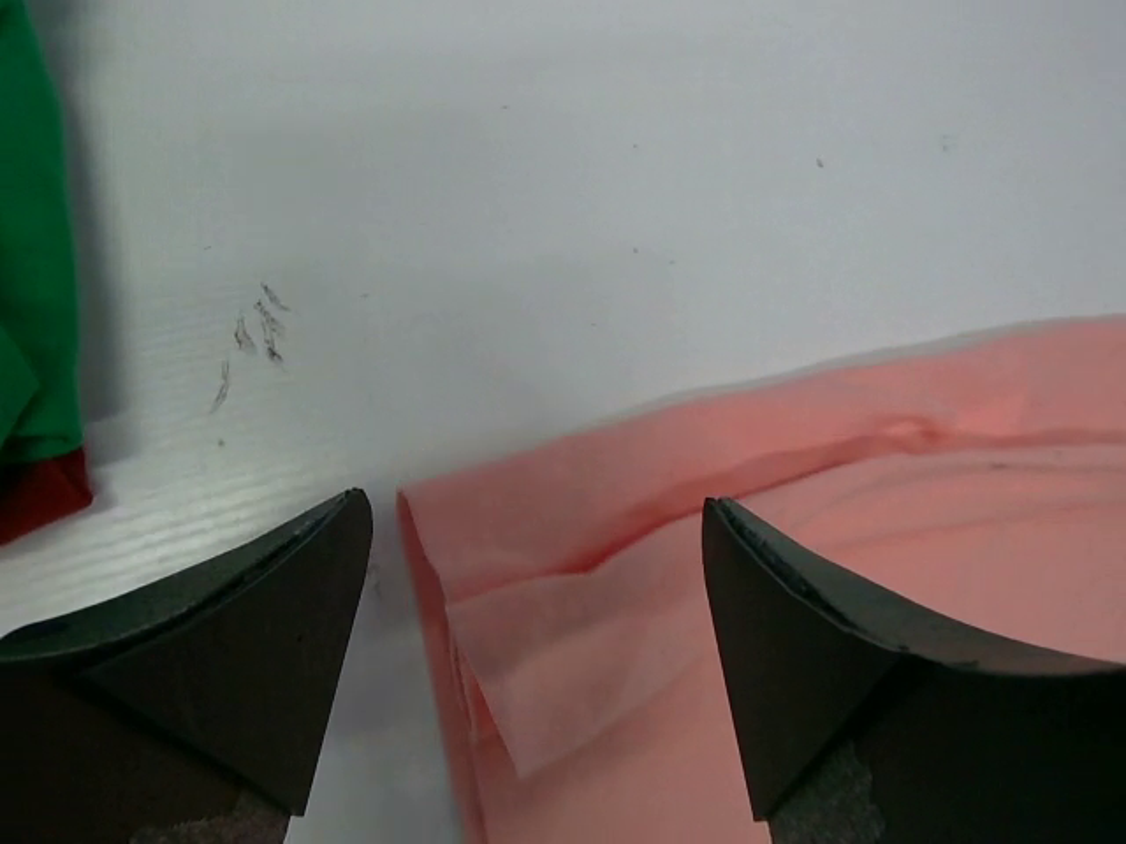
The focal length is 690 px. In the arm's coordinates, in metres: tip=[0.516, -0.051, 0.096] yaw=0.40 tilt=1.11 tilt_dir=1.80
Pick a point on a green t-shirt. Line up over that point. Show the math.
Green t-shirt: at (41, 426)
Going straight down, the gripper lands at: (461, 528)
Gap right in the image ≈ -0.108 m
Gap up in the image ≈ 0.019 m
Image right, in the arm's axes = (cos(yaw), sin(yaw)) = (cos(0.40), sin(0.40)) = (0.921, 0.389)
Image up, in the arm's axes = (-sin(yaw), cos(yaw)) = (-0.389, 0.921)
Move = gap right × image right + gap up × image up = -0.108 × (0.921, 0.389) + 0.019 × (-0.389, 0.921) = (-0.107, -0.025) m
New position = tip + move = (0.516, -0.051) + (-0.107, -0.025) = (0.409, -0.076) m
Length of the move = √((-0.107)² + (-0.025)²) = 0.110 m
Lined up before moving (within 0.02 m)? 0.110 ≥ 0.02, so no
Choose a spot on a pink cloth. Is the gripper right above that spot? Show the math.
Pink cloth: at (956, 475)
Going straight down, the gripper lands at: (461, 528)
Gap right in the image ≈ 0.216 m
Gap up in the image ≈ 0.029 m
Image right, in the arm's axes = (cos(yaw), sin(yaw)) = (cos(0.40), sin(0.40)) = (0.921, 0.389)
Image up, in the arm's axes = (-sin(yaw), cos(yaw)) = (-0.389, 0.921)
Move = gap right × image right + gap up × image up = 0.216 × (0.921, 0.389) + 0.029 × (-0.389, 0.921) = (0.188, 0.111) m
New position = tip + move = (0.516, -0.051) + (0.188, 0.111) = (0.704, 0.060) m
Length of the move = √(0.188² + 0.111²) = 0.218 m
Lined up (within 0.02 m)? 0.218 ≥ 0.02, so no
